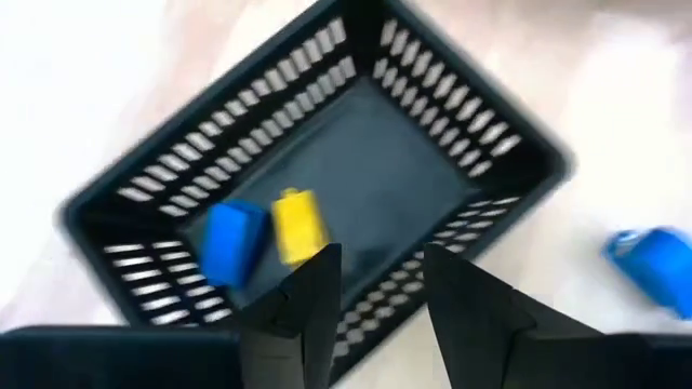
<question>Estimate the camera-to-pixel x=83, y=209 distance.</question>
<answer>roughly 5.1in</answer>
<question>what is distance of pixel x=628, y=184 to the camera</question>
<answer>roughly 6.7in</answer>
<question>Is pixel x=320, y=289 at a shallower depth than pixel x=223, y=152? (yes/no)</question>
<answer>yes</answer>
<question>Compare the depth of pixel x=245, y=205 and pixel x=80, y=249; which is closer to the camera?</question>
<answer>pixel x=80, y=249</answer>
